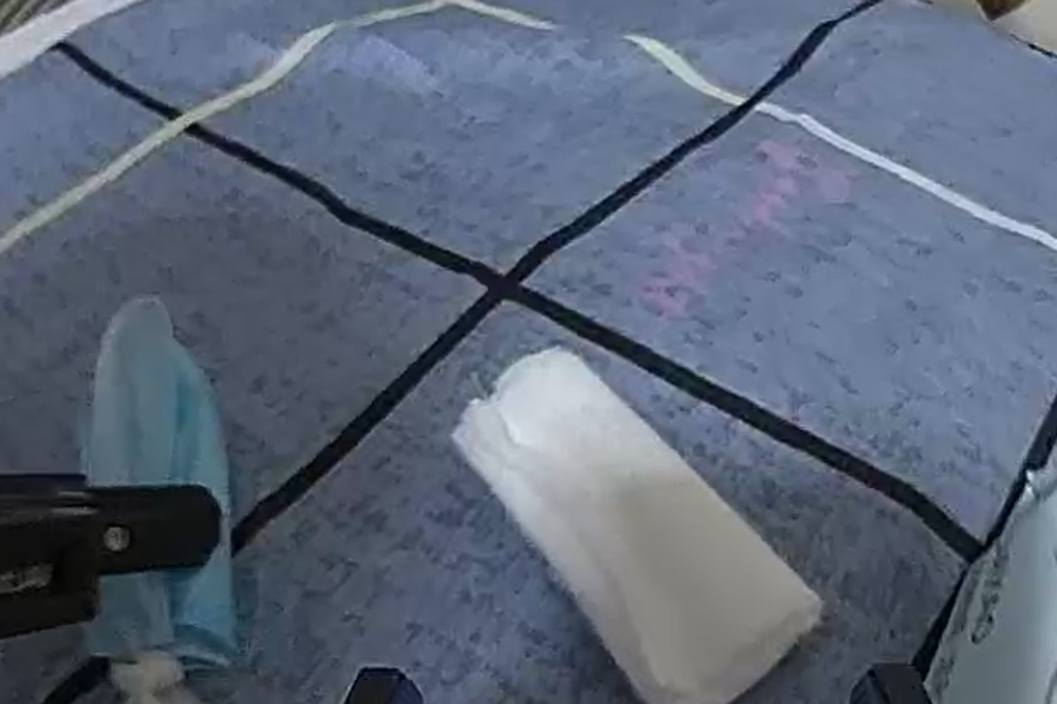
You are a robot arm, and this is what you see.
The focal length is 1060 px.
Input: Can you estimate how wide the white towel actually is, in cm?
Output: 4.2 cm.
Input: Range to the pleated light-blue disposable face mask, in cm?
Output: 22.7 cm.
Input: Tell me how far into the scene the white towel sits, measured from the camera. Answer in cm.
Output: 24.0 cm.
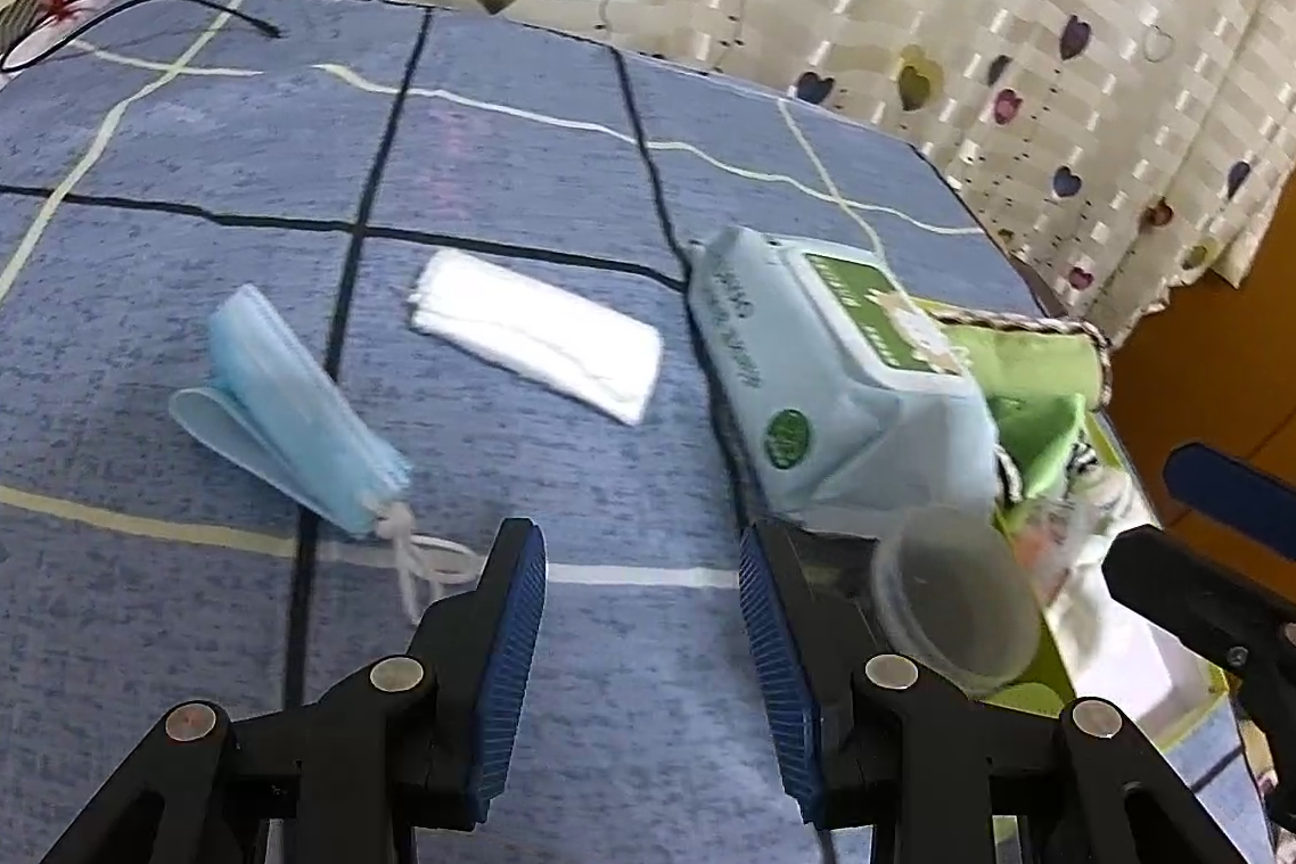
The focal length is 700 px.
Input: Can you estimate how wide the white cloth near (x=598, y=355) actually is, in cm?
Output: 3.9 cm.
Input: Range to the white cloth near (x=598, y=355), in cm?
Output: 28.1 cm.
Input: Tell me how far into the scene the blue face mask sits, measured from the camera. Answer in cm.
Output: 19.3 cm.
